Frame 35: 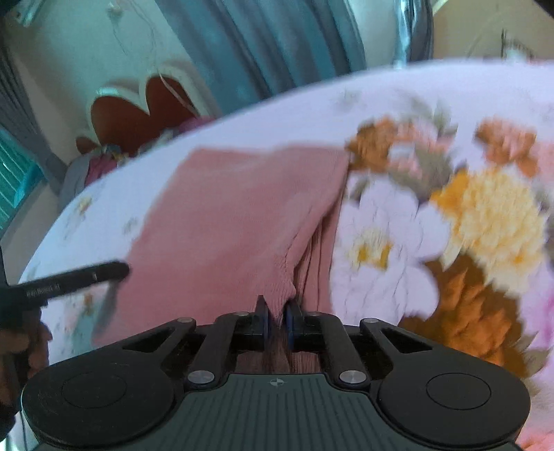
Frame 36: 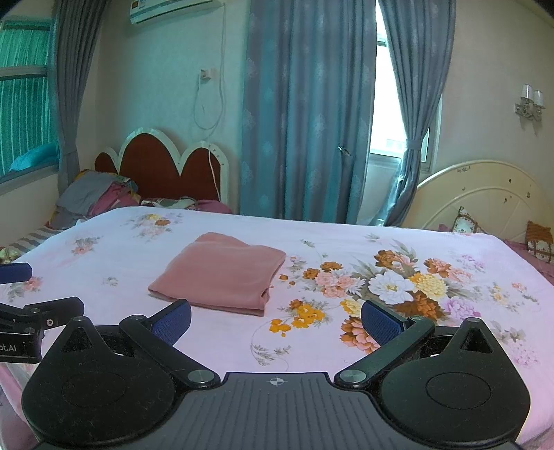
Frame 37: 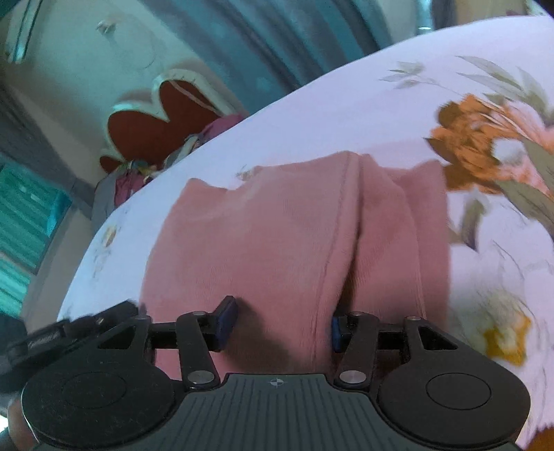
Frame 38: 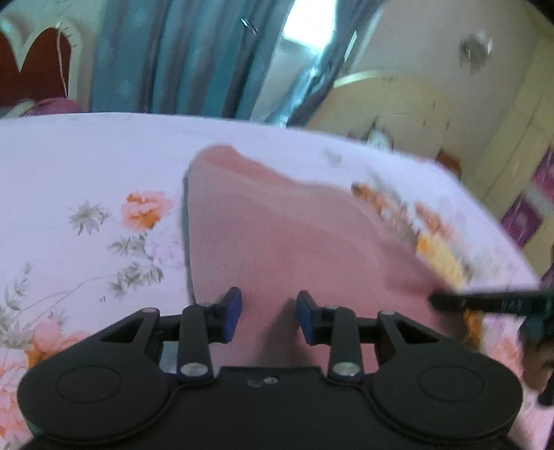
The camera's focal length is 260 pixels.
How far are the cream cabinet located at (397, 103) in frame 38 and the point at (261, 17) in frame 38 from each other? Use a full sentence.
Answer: The vector from the cream cabinet located at (397, 103) in frame 38 to the point at (261, 17) in frame 38 has a length of 100.0 centimetres.
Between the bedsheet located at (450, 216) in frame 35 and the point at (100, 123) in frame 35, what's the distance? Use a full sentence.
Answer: Between the bedsheet located at (450, 216) in frame 35 and the point at (100, 123) in frame 35, the distance is 211.7 centimetres.
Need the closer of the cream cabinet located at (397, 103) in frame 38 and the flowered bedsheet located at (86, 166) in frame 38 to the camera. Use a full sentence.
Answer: Checking the cream cabinet located at (397, 103) in frame 38 against the flowered bedsheet located at (86, 166) in frame 38, the one with less depth is the flowered bedsheet.
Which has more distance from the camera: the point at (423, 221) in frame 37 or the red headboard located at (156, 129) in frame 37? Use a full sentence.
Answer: Of the red headboard located at (156, 129) in frame 37 and the point at (423, 221) in frame 37, the more distant from the viewpoint is the red headboard located at (156, 129) in frame 37.
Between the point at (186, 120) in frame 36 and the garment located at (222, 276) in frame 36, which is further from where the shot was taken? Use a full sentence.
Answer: Of the garment located at (222, 276) in frame 36 and the point at (186, 120) in frame 36, the more remote from the camera is the point at (186, 120) in frame 36.
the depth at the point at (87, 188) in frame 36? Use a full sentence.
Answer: The camera is separated from the point at (87, 188) in frame 36 by 154.7 centimetres.
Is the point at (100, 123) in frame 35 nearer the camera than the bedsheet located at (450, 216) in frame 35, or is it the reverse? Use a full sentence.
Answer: Out of the point at (100, 123) in frame 35 and the bedsheet located at (450, 216) in frame 35, closest to the camera is the bedsheet located at (450, 216) in frame 35.
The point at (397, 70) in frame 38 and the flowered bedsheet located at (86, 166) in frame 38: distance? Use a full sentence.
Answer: The point at (397, 70) in frame 38 and the flowered bedsheet located at (86, 166) in frame 38 sit about 166.9 centimetres from each other.
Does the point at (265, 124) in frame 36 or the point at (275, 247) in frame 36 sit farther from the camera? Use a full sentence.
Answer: Between the point at (275, 247) in frame 36 and the point at (265, 124) in frame 36, the one that lies farther from the camera is the point at (265, 124) in frame 36.
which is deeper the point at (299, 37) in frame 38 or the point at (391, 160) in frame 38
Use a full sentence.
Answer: For the point at (299, 37) in frame 38 versus the point at (391, 160) in frame 38, the deeper object is the point at (299, 37) in frame 38.
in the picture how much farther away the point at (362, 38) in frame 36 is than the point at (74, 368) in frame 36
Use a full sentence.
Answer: Relative to the point at (74, 368) in frame 36, the point at (362, 38) in frame 36 is further back by 112.3 centimetres.
